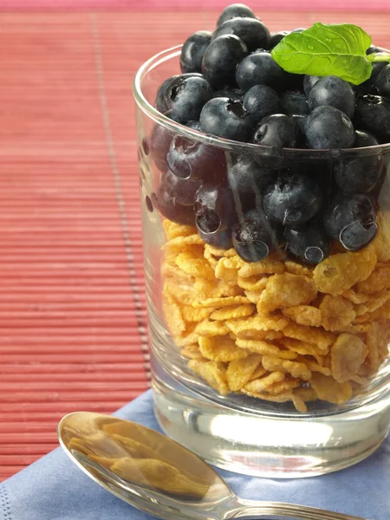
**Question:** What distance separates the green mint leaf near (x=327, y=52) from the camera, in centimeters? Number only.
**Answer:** 35

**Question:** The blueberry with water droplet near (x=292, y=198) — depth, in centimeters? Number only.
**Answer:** 33

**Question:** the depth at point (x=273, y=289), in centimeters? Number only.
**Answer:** 34

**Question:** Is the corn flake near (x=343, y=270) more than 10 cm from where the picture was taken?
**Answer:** yes

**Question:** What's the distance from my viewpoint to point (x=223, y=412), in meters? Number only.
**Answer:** 0.38

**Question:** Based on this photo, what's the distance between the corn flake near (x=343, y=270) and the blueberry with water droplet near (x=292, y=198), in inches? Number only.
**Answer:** 1

